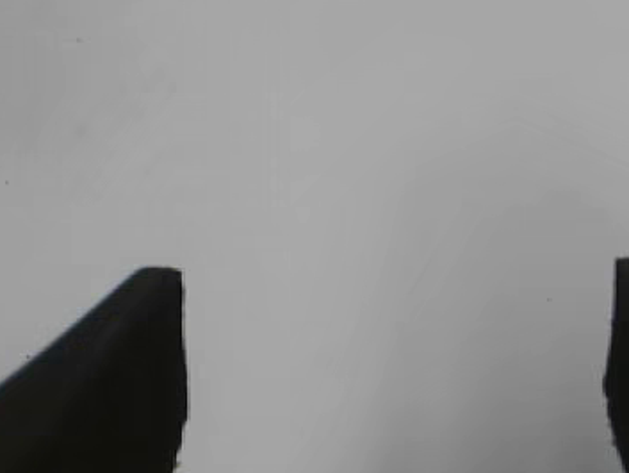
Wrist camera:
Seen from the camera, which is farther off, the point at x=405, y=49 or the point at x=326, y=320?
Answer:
point at x=405, y=49
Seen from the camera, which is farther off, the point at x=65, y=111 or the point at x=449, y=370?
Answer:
point at x=65, y=111
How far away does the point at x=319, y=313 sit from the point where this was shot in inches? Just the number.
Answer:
15.1
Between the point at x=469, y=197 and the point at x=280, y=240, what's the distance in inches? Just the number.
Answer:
3.5
